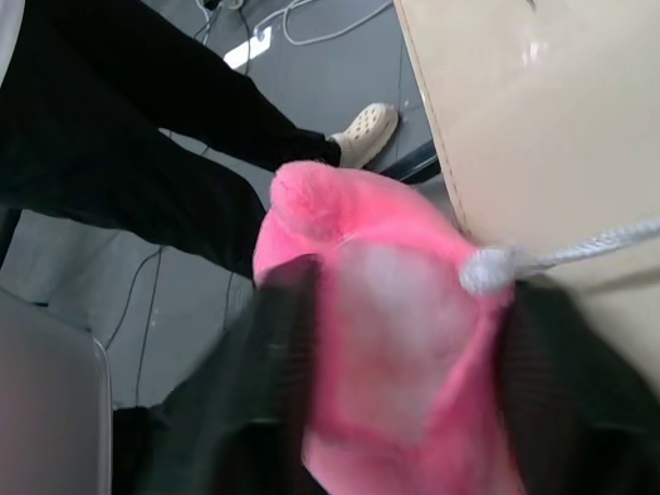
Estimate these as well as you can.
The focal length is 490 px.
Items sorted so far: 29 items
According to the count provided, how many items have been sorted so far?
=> A total of 29 items have been sorted so far.
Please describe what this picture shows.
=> A pink and white plush item is positioned between the dark, blurred jaws of a gripper beside a pale surface, with a person in black trousers and a light-coloured perforated clog in view above a grey floor with cables.
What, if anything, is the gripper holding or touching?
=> The gripper appears to be holding a soft pink and white plush item.
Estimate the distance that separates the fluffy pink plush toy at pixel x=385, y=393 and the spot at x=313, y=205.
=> About 4 centimetres.
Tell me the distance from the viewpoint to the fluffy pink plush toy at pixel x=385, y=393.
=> About 9 centimetres.
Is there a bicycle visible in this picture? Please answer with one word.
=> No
